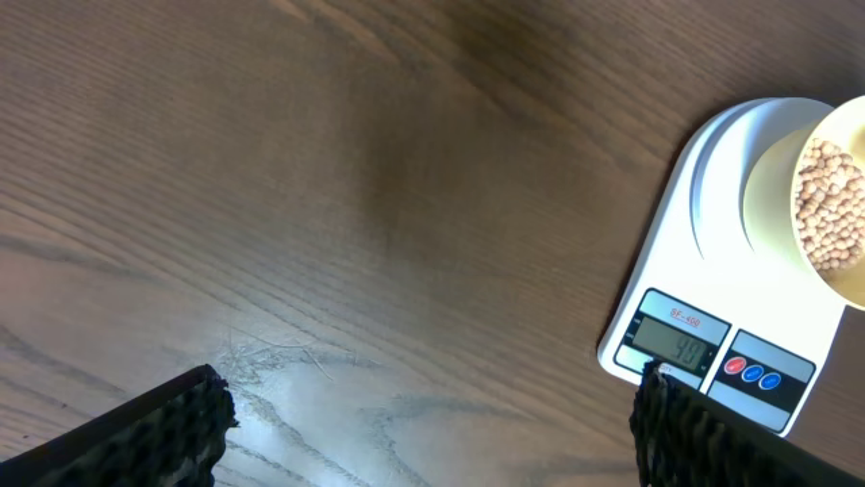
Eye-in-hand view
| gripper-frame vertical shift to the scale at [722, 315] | down by 10 cm |
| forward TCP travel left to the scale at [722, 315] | 17 cm |
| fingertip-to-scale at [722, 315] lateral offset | right by 19 cm |
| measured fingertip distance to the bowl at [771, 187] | 25 cm |
